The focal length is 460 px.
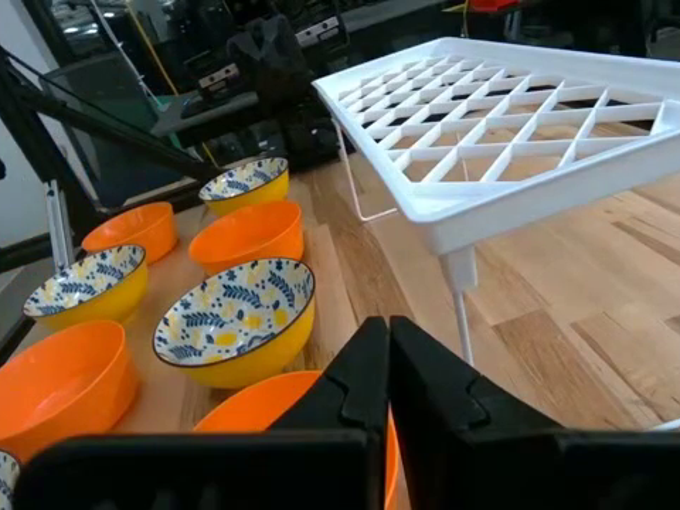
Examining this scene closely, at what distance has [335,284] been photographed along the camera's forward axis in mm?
406

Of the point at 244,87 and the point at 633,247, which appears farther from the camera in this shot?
the point at 244,87

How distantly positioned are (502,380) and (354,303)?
0.139 meters

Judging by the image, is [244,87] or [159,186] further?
[159,186]

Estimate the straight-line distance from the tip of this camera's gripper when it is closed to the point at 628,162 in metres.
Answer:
0.101

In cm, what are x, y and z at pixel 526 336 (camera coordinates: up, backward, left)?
(-5.2, -28.9, -11.9)

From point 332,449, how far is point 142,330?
1.507ft

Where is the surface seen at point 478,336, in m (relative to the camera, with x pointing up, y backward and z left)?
(-0.054, -0.301, -0.092)

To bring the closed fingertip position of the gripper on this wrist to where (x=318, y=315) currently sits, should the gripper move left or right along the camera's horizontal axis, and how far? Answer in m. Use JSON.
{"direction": "left", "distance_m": 0.031}

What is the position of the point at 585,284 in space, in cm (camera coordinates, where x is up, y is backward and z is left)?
(-2.0, -31.4, -17.1)

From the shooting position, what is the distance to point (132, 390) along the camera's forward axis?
362mm

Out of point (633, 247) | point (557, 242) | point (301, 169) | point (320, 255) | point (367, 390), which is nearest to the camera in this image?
point (367, 390)

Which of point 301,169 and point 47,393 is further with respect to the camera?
point 301,169

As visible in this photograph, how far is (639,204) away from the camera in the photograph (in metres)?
0.373

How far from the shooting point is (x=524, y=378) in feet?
0.861

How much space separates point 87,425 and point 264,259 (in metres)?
0.174

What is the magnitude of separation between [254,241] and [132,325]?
15.4cm

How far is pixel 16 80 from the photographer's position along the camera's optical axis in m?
0.639

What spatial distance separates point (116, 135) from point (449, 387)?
2.424ft

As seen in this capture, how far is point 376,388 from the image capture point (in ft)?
0.224

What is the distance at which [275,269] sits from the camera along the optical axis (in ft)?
1.252

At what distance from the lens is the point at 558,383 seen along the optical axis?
25.3 centimetres

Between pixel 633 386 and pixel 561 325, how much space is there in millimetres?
59

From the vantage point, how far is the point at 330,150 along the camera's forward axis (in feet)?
2.403

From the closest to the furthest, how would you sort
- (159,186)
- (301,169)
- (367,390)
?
1. (367,390)
2. (301,169)
3. (159,186)

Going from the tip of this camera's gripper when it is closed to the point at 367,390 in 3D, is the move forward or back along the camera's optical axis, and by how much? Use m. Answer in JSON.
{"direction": "back", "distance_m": 0.041}

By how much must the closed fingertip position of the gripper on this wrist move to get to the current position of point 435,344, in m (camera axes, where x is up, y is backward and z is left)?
(0.002, 0.023, -0.005)
